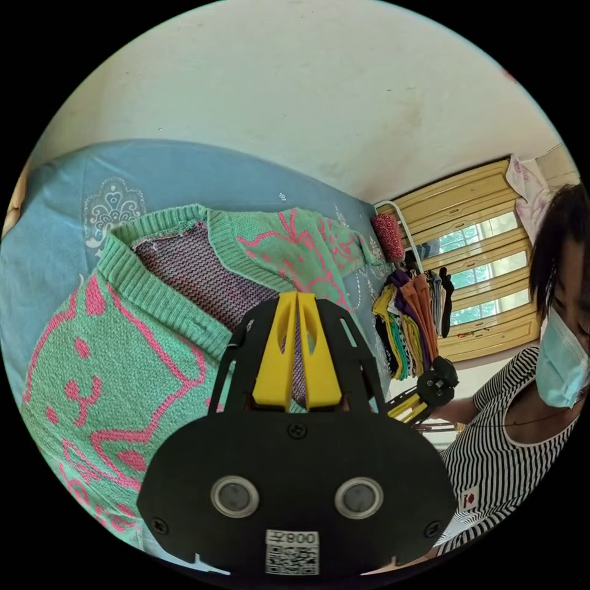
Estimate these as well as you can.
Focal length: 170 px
Question: The spot at pixel (321, 230) is further than the spot at pixel (354, 358) by how much, in mm?
Answer: 365mm.

Question: camera distance: the spot at pixel (203, 338) less than the spot at pixel (173, 341)? Write 1 for yes and 0 for no.
Answer: 0

Question: Quick one: depth of the spot at pixel (270, 194), in mm?
Answer: 357mm.

Question: The spot at pixel (324, 394) — depth, in mm?
Answer: 64mm.

